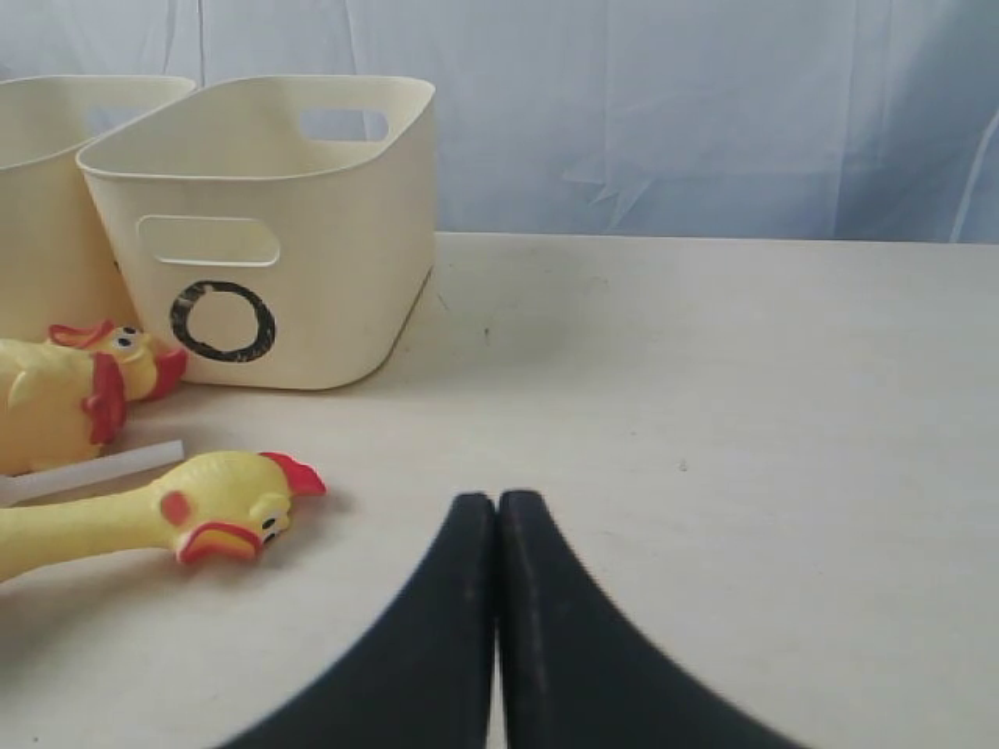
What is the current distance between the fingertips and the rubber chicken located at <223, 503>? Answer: roughly 26.4 cm
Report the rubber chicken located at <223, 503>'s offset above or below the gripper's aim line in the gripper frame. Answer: down 11.9 cm
